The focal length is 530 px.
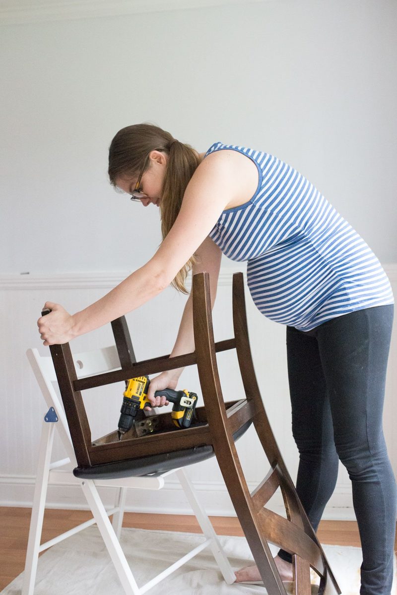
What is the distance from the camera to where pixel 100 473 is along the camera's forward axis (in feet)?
3.85

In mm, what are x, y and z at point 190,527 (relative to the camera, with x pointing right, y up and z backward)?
(-31, -884, -2039)

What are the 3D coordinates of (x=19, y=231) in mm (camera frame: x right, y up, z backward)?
(-782, 289, -2312)

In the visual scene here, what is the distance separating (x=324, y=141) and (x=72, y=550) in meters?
1.78

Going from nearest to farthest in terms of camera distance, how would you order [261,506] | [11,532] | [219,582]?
1. [261,506]
2. [219,582]
3. [11,532]

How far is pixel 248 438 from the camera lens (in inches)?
84.0

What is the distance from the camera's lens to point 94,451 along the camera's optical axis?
1212mm

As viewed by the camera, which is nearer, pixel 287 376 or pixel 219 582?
pixel 219 582

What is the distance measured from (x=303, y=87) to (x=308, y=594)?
1.77 metres

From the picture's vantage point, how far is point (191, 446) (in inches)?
45.0

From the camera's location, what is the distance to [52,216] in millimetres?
2285

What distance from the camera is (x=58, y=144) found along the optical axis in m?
2.28

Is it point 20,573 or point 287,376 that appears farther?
point 287,376

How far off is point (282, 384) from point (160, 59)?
1.42 metres

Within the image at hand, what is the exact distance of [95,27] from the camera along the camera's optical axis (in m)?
2.23

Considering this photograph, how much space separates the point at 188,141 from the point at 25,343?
1.10 meters

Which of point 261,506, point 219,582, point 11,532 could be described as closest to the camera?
point 261,506

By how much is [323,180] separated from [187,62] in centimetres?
74

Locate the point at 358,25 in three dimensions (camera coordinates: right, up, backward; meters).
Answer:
(0.62, 1.07, -2.08)

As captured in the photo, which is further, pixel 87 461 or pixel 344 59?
pixel 344 59

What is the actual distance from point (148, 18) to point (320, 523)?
215cm

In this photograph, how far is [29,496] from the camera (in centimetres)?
228

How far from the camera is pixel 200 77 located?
2.17m
